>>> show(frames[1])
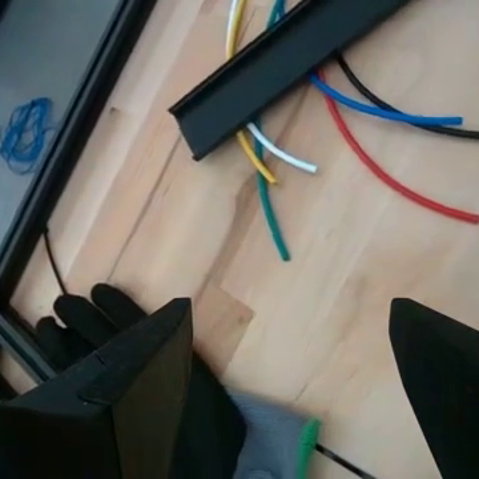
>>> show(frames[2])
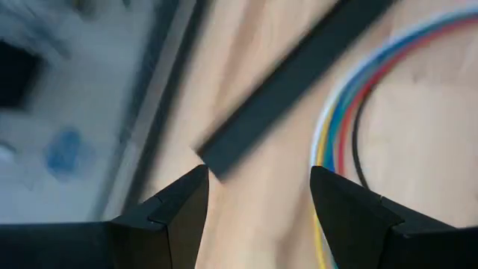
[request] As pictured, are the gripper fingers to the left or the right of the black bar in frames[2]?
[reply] left
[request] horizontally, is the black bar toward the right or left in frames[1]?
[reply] right
